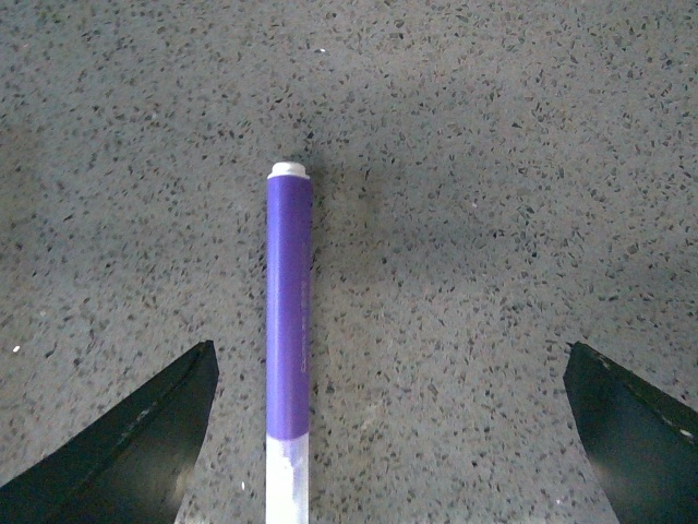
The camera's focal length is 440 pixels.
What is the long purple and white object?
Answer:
A pen or marker
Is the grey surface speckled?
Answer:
Yes, the grey surface is speckled.
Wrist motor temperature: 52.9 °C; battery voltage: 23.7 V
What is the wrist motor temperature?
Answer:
52.9 °C
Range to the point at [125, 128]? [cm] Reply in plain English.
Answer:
The point at [125, 128] lies at roughly 16.5 centimeters from the camera.
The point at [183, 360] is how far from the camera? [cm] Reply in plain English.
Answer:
Seen from the camera, the point at [183, 360] lies at a depth of 8.9 centimeters.
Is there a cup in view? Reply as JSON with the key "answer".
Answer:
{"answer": "no"}
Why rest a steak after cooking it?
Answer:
Resting helps the meat hold on to its juices when it is cut.
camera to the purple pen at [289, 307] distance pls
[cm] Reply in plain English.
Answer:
The image puts the purple pen at [289, 307] at a depth of 15.1 centimeters.
